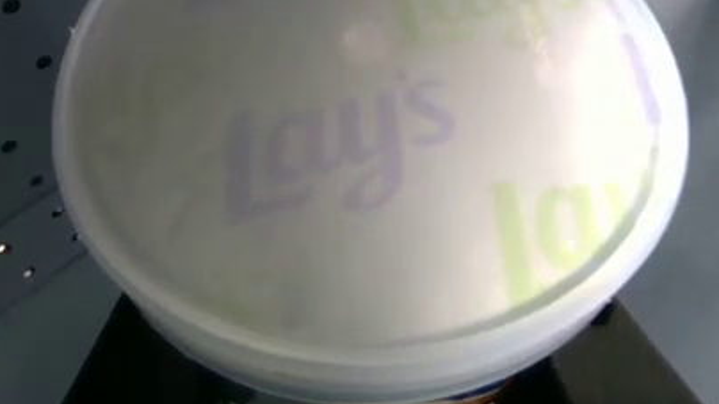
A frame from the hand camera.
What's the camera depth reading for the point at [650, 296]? 270 mm
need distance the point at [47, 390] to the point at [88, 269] 56 mm
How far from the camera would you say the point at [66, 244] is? 258 mm
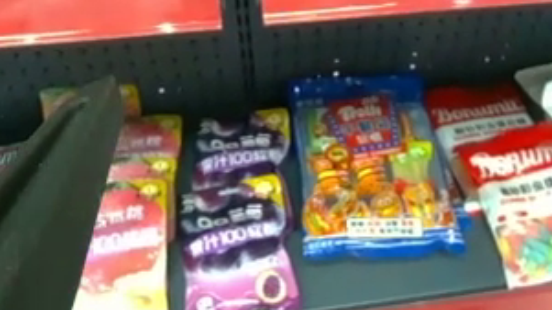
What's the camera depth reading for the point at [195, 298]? 580 mm
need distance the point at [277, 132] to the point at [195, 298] 210 mm
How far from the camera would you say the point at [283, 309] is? 573 mm
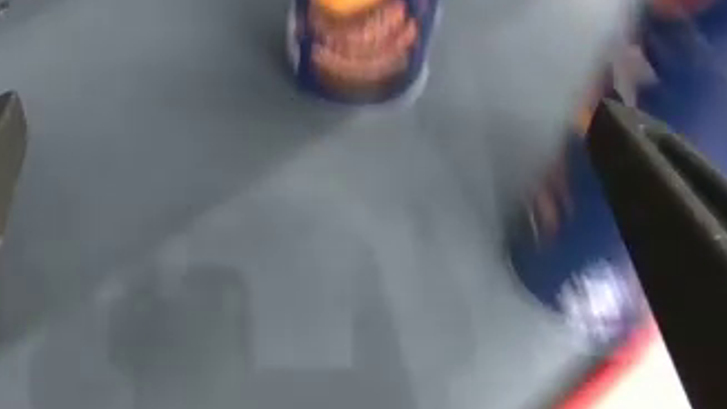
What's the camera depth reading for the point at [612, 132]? 126 mm
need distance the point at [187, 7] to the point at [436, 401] 229 mm
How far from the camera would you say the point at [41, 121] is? 319 mm
